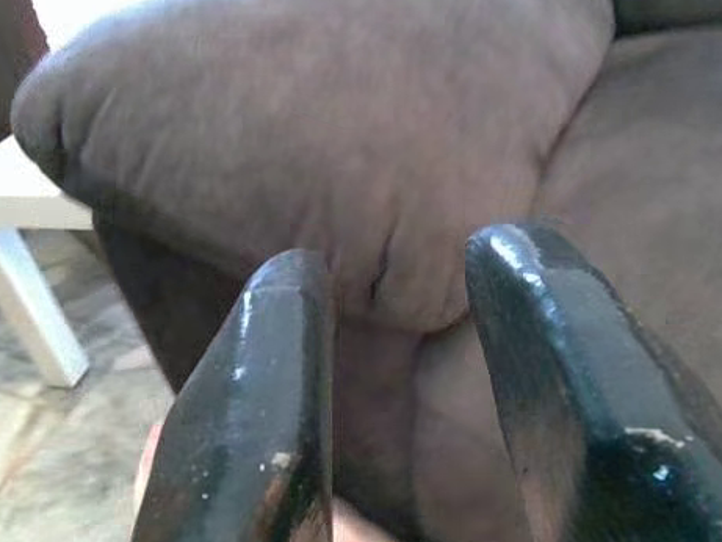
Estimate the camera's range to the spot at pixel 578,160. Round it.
~41 cm

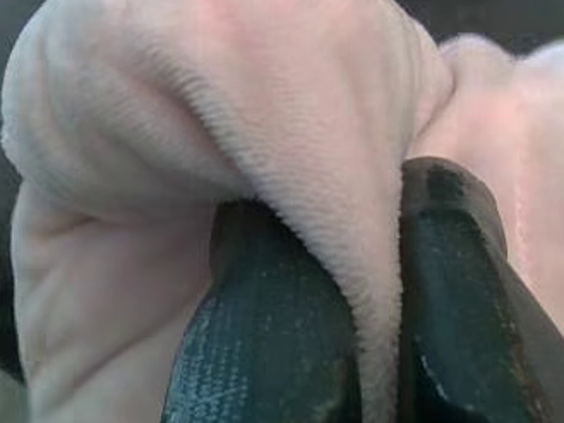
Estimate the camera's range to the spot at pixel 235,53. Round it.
~7 cm

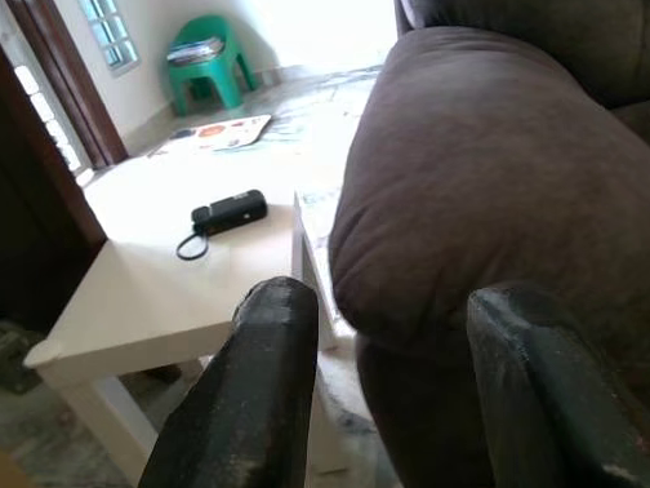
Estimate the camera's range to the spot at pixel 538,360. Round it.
~7 cm

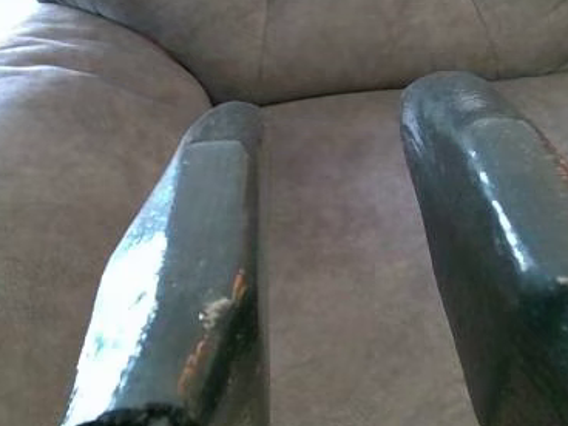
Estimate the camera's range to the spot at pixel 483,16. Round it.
~68 cm

